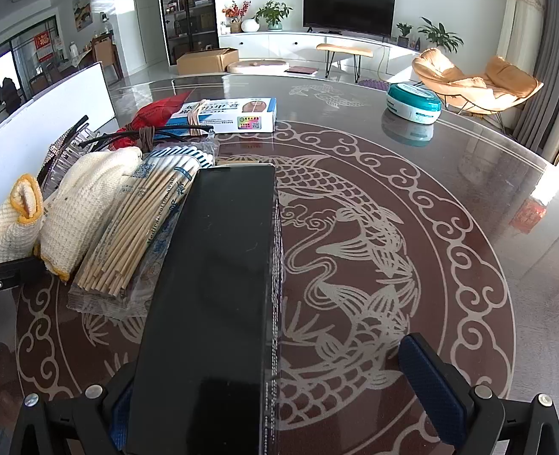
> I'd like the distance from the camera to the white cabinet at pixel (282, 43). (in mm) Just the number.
2211
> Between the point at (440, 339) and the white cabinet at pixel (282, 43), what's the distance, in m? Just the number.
2.885
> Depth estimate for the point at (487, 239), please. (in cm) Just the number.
14.3
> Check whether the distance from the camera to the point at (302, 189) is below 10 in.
yes
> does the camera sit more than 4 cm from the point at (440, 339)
yes
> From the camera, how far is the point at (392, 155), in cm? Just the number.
21.0
